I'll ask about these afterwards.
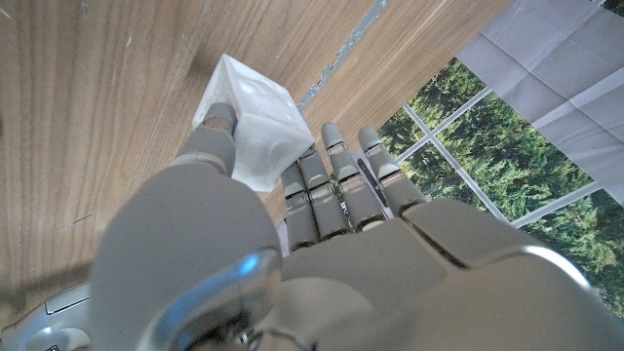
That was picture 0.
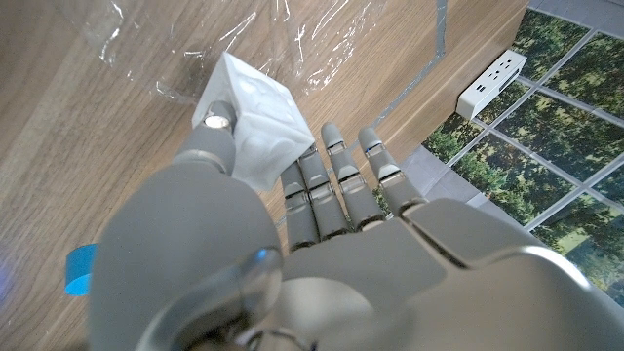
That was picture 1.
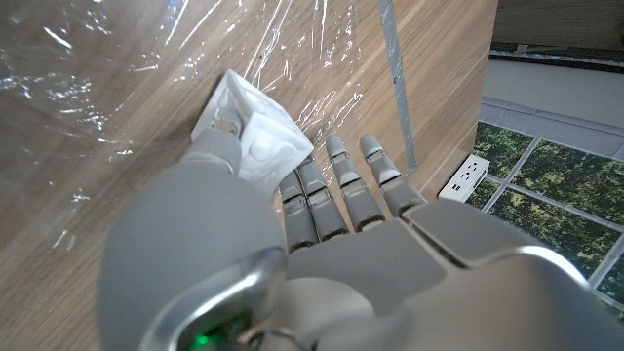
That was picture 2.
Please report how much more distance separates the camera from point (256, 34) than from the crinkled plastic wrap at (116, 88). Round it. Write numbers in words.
Three centimetres
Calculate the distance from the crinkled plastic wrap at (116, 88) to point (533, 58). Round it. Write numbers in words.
Two hundred four centimetres
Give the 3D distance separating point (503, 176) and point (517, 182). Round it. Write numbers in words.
Three centimetres
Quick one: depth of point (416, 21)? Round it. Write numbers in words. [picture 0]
Twenty-nine centimetres
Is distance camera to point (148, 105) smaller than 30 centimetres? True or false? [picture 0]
True
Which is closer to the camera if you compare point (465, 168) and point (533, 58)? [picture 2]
Point (465, 168)
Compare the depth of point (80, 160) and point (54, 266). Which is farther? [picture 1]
Point (54, 266)
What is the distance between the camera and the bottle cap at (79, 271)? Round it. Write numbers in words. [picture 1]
Twenty-two centimetres
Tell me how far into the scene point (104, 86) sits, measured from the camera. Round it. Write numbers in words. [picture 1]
Sixteen centimetres
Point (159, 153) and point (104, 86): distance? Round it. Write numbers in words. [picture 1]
Seven centimetres
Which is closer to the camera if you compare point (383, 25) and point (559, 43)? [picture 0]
Point (383, 25)
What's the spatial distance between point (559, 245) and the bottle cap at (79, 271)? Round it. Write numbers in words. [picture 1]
Seventy-seven centimetres
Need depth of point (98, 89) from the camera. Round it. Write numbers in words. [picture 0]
Seventeen centimetres
